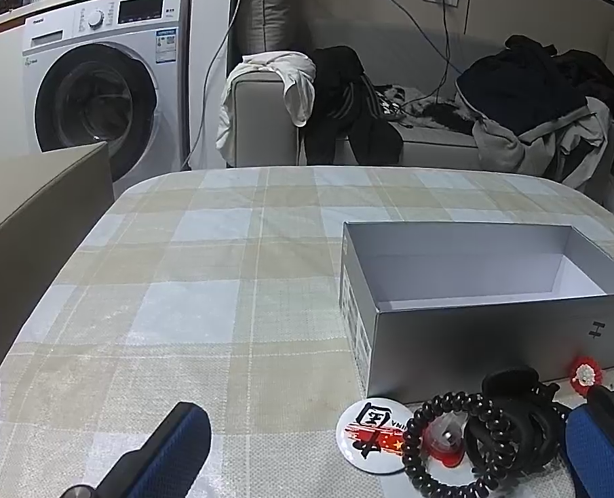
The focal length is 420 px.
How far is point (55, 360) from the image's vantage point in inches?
9.38

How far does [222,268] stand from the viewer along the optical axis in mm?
343

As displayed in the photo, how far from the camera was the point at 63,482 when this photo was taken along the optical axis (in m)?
0.160

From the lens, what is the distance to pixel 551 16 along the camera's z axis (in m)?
1.631

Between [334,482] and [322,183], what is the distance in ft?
1.328

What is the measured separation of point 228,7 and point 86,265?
3.698 feet

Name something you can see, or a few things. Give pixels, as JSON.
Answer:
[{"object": "open grey box", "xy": [490, 301]}]

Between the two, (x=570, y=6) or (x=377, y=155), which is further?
(x=570, y=6)

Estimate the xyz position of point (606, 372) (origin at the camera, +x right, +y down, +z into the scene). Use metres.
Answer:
(0.200, 0.082, 0.220)

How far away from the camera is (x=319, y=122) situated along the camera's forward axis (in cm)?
115.8

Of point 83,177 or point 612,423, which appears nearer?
point 612,423

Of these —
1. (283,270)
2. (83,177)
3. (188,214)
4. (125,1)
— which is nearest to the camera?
(283,270)

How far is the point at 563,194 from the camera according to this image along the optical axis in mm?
552

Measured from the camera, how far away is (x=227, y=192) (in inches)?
19.76

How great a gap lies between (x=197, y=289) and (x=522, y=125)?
1.229 metres

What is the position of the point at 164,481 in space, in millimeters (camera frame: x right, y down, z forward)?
(-36, 52, 83)

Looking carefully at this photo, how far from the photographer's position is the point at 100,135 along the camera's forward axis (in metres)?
1.298

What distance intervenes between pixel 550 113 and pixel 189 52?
119.6 centimetres
